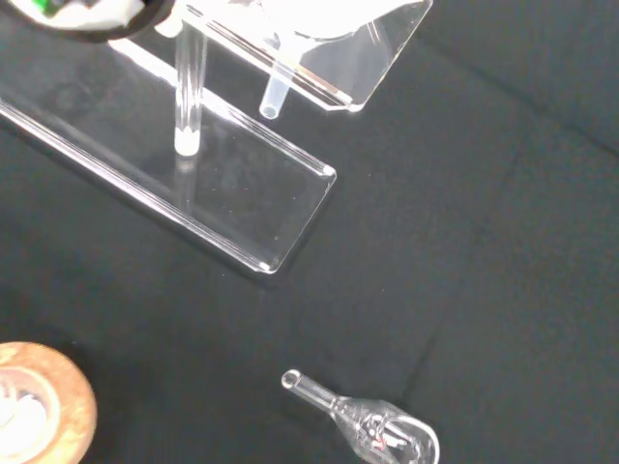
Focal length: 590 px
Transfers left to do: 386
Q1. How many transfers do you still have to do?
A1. 386 transfers

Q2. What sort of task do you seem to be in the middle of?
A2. Handling laboratory glassware.

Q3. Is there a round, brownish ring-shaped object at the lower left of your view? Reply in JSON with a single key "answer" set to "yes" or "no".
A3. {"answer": "yes"}

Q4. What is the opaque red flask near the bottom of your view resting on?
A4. The flask is clear, not red; it's on a dark surface.

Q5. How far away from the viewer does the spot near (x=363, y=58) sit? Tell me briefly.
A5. About 24.1 cm.

